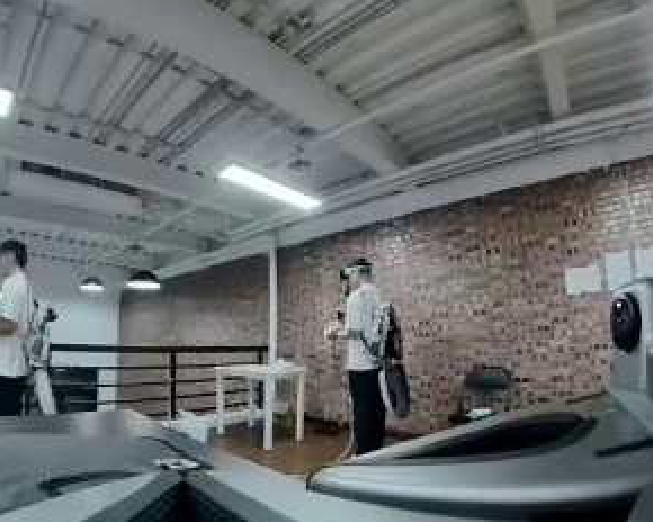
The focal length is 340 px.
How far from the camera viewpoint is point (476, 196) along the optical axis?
3.783 m

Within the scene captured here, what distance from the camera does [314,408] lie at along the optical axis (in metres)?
4.270

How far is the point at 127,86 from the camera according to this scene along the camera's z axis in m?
2.258

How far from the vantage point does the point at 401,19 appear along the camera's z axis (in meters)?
2.212

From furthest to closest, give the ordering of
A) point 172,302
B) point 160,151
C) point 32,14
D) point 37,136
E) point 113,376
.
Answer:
point 172,302 > point 113,376 > point 160,151 > point 37,136 > point 32,14

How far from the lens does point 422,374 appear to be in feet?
12.166

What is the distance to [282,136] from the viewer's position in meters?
3.406

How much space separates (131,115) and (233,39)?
1415mm

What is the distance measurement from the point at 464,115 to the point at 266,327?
11.931 ft

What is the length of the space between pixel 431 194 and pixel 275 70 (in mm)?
2442

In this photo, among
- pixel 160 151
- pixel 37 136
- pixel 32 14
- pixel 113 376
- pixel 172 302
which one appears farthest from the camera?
pixel 172 302

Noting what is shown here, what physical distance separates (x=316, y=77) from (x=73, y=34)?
5.969 ft

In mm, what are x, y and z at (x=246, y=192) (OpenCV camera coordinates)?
(-1045, -958, 4543)

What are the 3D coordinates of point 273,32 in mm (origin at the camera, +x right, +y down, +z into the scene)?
(-255, -1595, 2168)

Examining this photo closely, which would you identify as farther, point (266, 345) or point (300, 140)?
point (266, 345)

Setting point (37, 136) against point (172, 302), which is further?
point (172, 302)

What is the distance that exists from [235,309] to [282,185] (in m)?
2.874

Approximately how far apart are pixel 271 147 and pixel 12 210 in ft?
12.148

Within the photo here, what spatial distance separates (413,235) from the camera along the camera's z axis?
4108 millimetres

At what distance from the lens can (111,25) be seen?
1.684m

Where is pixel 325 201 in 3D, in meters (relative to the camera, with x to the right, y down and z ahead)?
(0.001, -0.638, 3.735)

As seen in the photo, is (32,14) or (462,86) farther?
(462,86)

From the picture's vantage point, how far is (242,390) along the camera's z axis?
4356 mm
